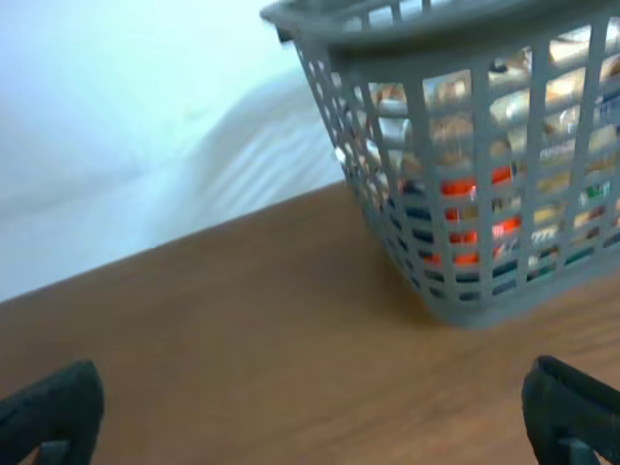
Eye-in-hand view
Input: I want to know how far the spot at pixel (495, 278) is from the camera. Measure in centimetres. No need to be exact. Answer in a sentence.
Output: It's roughly 33 cm from the lens.
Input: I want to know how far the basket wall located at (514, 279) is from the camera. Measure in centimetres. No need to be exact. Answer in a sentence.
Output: It's roughly 34 cm from the lens.
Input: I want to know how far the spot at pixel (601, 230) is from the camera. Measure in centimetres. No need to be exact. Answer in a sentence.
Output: It's roughly 33 cm from the lens.
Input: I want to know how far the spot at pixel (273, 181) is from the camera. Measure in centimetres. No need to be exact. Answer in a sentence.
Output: It's roughly 65 cm from the lens.
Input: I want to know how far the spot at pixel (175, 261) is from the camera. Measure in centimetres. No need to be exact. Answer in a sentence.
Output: It's roughly 62 cm from the lens.
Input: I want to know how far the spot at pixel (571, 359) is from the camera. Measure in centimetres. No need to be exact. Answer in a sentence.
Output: It's roughly 33 cm from the lens.
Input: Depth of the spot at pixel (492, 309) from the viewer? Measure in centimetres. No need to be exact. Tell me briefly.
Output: Roughly 36 cm.
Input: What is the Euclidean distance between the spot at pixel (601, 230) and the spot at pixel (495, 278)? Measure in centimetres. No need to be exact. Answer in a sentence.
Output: They're about 10 cm apart.
